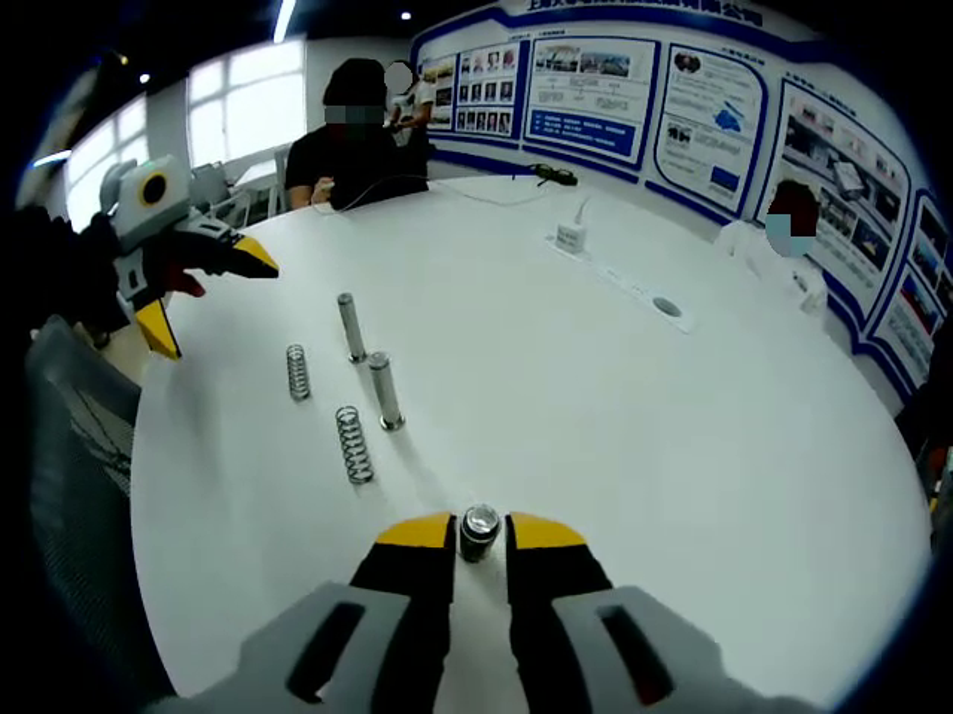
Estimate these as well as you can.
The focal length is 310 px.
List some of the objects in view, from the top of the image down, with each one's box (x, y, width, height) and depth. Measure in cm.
- white power adapter: [555, 196, 35, 58]; 40.1 cm
- white power strip: [546, 235, 149, 100]; 35.0 cm
- metal spring: [286, 344, 24, 58]; 21.3 cm
- metal spring: [335, 406, 39, 77]; 17.1 cm

